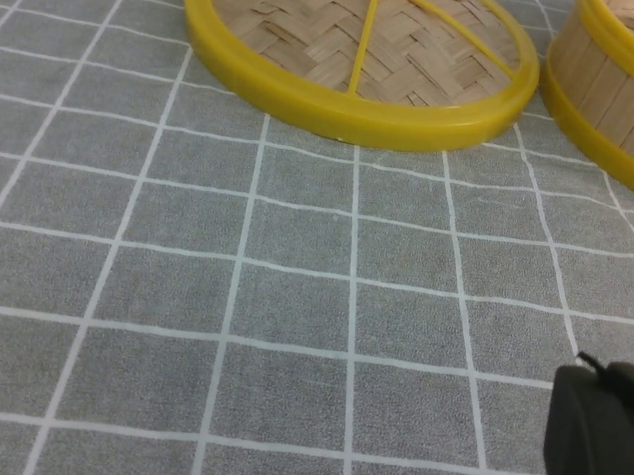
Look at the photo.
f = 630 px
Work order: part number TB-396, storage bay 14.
Q1. how far away is the lid at pixel (358, 117) from the camera in this shot
(in inches) A rough figure will do. Just the number.
A1. 13

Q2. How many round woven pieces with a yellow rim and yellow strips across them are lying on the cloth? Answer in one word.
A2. One

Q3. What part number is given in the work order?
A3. TB-396

Q4. Is the spot at (582, 262) further away from the camera than the spot at (401, 320)?
A4. yep

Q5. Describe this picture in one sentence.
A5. A round woven piece with a yellow rim and part of a similar yellow-banded container sit on a grey cloth with a white grid, with a dark gripper part at the lower right.

